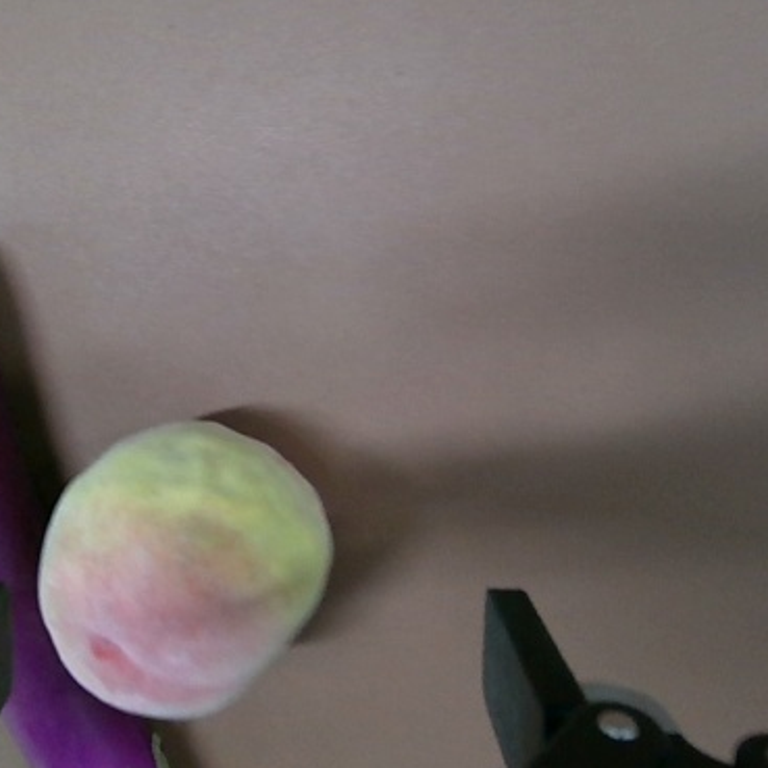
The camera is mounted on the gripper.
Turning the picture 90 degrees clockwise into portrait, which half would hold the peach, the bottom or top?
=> Top.
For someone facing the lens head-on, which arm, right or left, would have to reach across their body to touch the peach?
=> Left.
